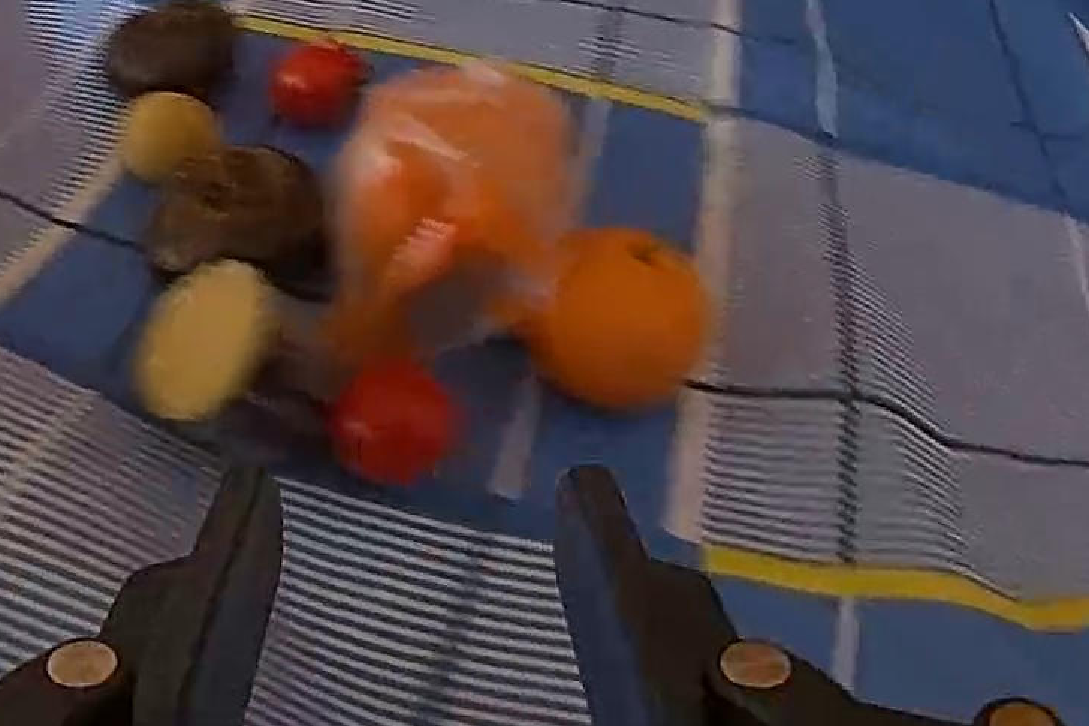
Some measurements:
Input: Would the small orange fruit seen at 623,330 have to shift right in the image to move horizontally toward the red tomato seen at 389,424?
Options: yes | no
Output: no
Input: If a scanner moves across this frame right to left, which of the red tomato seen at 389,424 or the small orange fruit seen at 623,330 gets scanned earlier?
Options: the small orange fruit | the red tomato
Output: the small orange fruit
